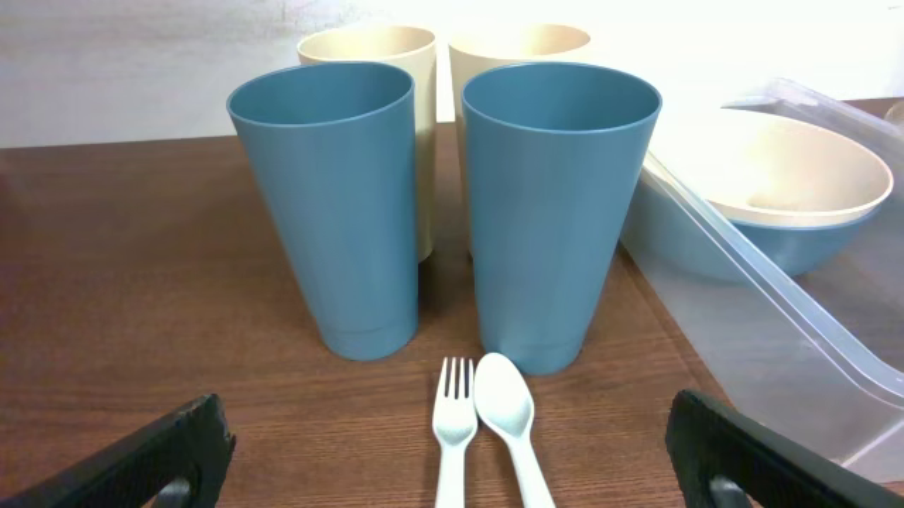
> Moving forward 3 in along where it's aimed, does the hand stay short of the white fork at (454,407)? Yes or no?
Yes.
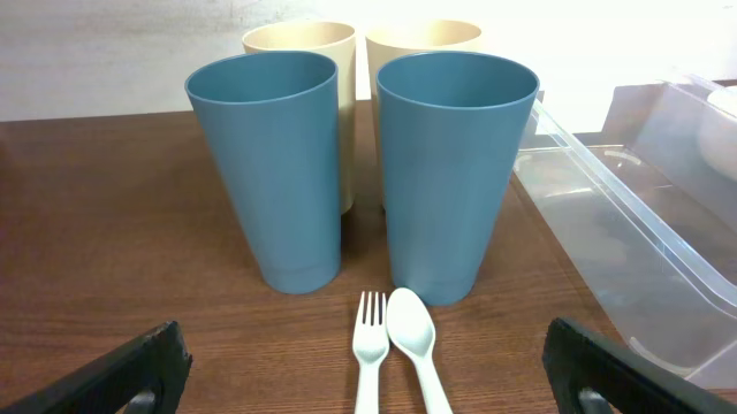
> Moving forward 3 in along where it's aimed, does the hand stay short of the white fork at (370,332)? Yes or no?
Yes.
